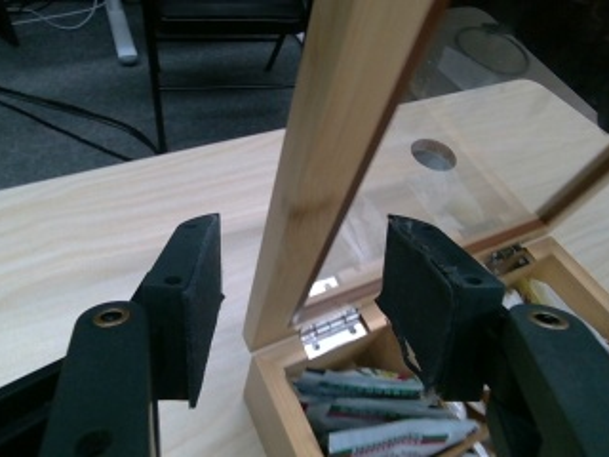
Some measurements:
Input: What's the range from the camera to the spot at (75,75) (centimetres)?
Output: 139.7 centimetres.
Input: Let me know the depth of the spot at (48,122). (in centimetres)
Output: 123.5 centimetres.
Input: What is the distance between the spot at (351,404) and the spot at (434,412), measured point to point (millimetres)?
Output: 41 millimetres.
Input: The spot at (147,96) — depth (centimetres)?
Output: 139.7 centimetres.
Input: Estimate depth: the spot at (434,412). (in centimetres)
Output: 20.4 centimetres.
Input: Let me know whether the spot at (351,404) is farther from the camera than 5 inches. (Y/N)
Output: Y.
